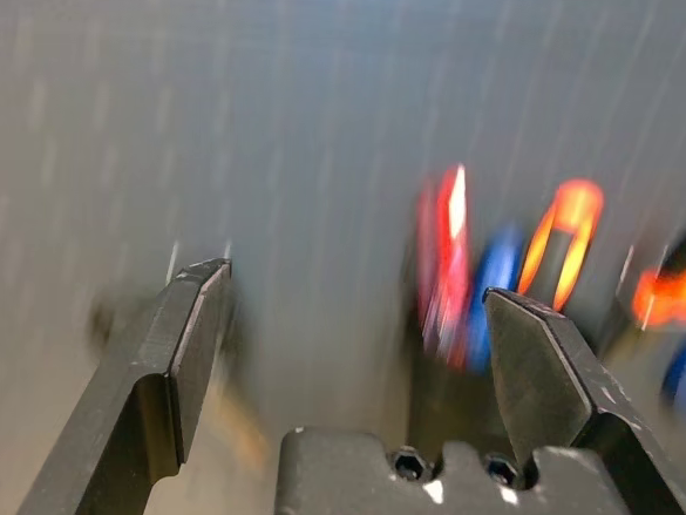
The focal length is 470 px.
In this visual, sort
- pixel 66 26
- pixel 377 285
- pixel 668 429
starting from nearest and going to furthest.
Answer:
pixel 66 26, pixel 377 285, pixel 668 429

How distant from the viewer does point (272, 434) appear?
0.282 metres

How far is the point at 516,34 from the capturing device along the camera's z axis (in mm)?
205

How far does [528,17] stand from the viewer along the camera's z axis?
0.203 meters

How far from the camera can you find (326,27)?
0.624 feet

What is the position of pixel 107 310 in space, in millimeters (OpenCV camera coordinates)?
(-118, 26, 229)

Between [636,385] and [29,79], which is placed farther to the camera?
[636,385]

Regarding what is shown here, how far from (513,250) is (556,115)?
0.070 m

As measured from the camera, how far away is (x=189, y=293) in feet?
0.330

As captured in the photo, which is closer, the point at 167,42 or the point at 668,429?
the point at 167,42

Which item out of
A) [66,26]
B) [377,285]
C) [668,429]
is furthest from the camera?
[668,429]

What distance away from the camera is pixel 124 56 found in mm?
182

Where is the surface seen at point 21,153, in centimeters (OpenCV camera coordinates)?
(-13.4, -4.4, 19.1)

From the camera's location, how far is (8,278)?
0.700ft

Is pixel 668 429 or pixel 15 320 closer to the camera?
pixel 15 320

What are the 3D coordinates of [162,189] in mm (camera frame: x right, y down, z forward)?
(-81, -30, 207)

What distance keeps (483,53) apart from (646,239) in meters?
0.147

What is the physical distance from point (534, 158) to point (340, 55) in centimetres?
10.7

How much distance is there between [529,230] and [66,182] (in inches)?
8.83

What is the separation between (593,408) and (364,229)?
0.520 ft

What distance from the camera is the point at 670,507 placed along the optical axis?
0.068 metres

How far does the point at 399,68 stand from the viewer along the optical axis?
0.660ft

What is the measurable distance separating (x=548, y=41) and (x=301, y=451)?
214mm
